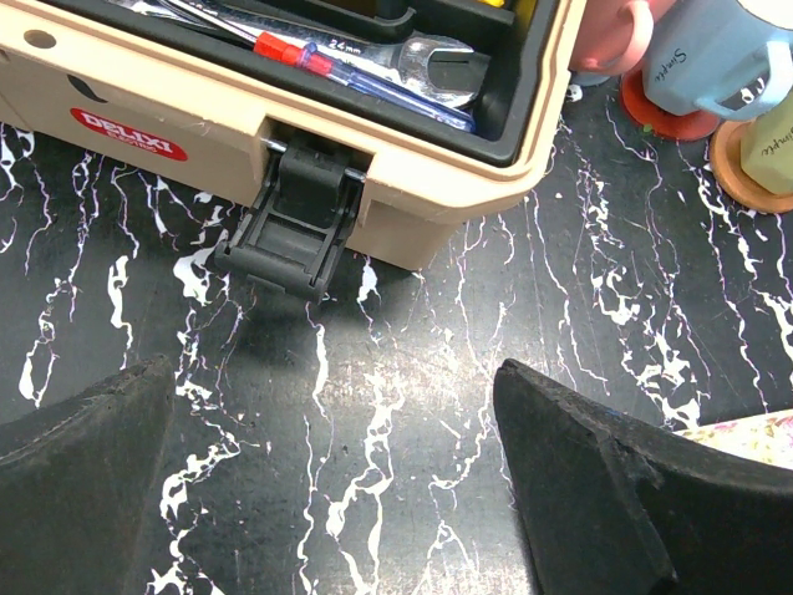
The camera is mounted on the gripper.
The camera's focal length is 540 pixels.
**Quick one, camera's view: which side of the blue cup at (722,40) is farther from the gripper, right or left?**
right

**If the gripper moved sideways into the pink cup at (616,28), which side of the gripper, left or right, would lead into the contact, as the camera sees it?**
right

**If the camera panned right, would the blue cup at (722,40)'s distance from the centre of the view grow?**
no

